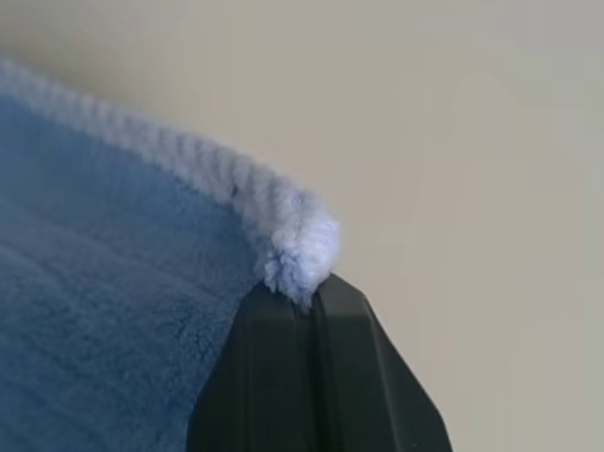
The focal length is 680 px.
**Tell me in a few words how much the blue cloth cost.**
Can't tell from the photo.

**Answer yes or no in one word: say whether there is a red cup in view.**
No

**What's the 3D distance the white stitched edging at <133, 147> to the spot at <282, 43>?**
The distance separating the white stitched edging at <133, 147> and the spot at <282, 43> is roughly 0.092 m.

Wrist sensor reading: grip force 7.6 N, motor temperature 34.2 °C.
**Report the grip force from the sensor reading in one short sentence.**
The grip force is 7.6 N.

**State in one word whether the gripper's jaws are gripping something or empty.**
Gripping

